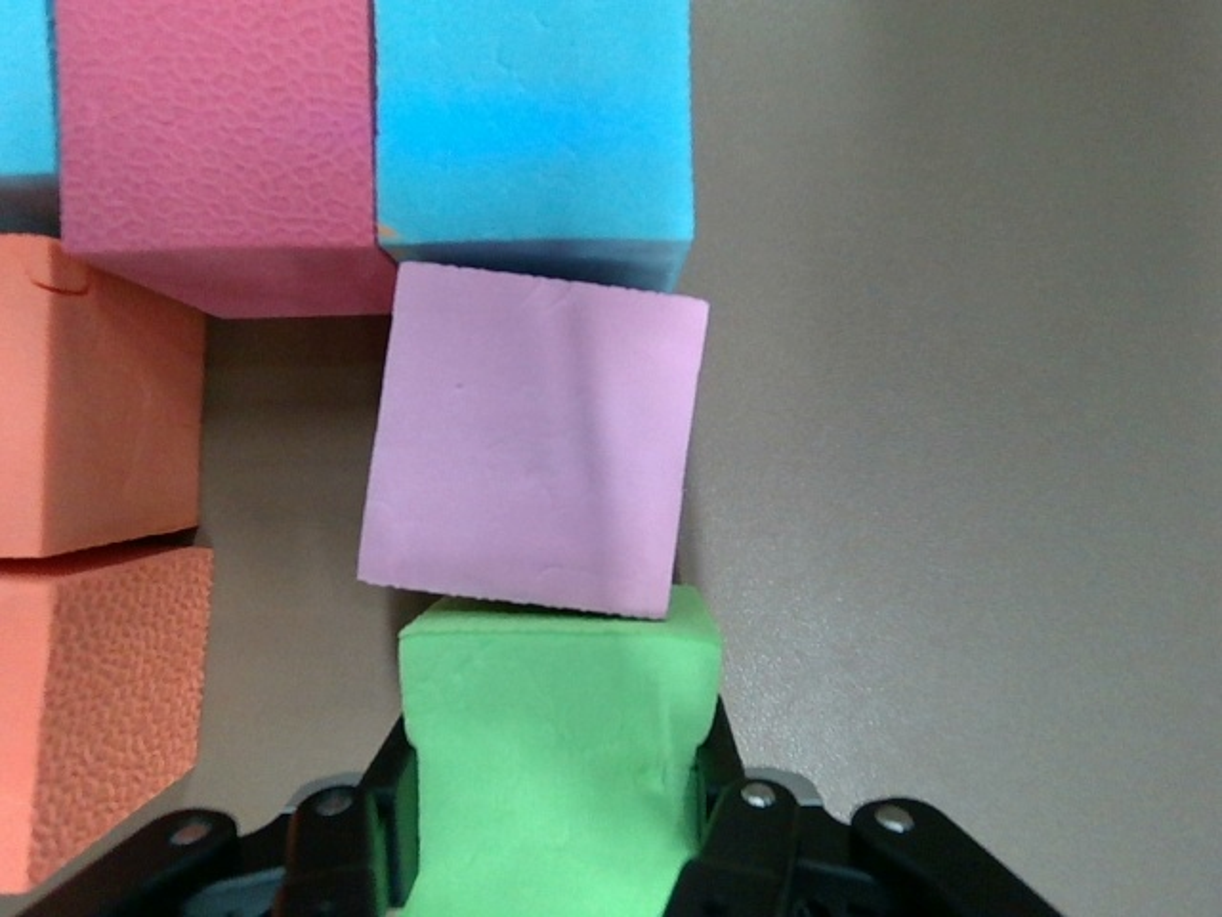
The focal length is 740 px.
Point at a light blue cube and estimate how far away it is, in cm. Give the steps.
Location: (533, 117)
Endpoints: (377, 146), (690, 146)
Span in pixels = 690 − 377 = 313 px
True span ≈ 5.9 cm
Depth = focal length × true span ÷ span in pixels = 740 × 5.9 ÷ 313 = 13.9 cm
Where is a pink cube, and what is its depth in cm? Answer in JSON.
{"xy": [533, 440], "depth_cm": 13.8}
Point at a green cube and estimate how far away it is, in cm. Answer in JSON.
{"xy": [556, 738], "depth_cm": 12.9}
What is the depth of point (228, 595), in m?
0.197
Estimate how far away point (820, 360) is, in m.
0.200
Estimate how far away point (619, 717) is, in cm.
13.0
